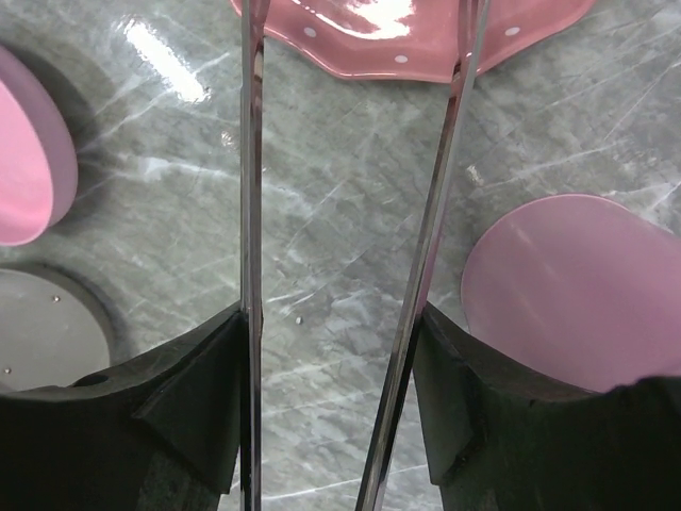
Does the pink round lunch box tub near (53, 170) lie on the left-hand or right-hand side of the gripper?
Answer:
left
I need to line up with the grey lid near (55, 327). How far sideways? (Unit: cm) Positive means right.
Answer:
-18.8
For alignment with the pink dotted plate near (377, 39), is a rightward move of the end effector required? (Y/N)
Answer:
Y
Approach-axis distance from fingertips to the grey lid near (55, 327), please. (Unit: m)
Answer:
0.054
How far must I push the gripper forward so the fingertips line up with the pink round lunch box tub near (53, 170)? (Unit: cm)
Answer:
7.4
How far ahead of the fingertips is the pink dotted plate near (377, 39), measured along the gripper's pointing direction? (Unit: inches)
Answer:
4.5
